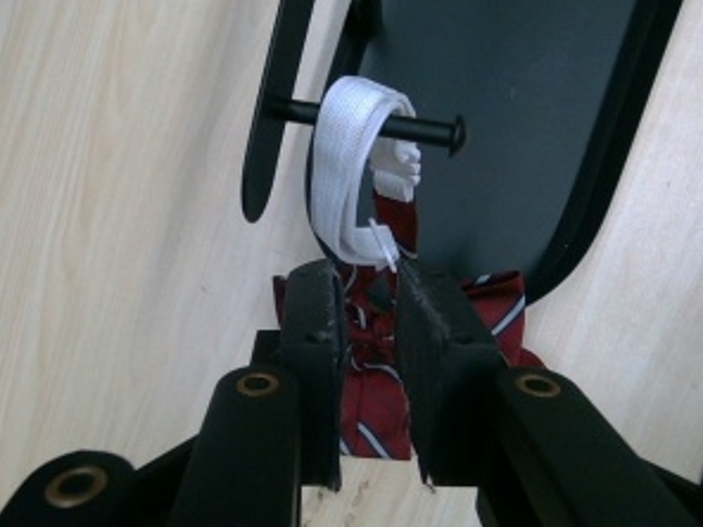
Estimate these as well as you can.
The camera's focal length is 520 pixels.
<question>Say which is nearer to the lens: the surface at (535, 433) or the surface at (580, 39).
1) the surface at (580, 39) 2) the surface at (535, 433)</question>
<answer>2)</answer>
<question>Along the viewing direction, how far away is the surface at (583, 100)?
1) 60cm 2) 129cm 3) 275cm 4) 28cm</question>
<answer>4)</answer>
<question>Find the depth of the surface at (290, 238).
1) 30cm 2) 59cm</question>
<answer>1)</answer>
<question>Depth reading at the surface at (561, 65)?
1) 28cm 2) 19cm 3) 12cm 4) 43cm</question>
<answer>1)</answer>
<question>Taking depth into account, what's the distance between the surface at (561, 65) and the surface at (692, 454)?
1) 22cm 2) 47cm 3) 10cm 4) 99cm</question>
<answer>1)</answer>
